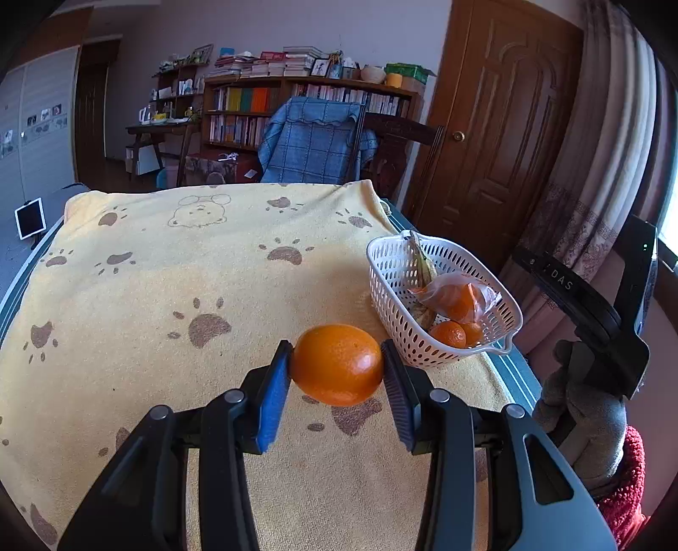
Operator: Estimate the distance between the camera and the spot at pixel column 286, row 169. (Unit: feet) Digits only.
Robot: 4.4
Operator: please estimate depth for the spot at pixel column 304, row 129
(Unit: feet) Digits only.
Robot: 4.0
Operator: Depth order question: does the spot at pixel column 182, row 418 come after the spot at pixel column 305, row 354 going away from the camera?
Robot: nope
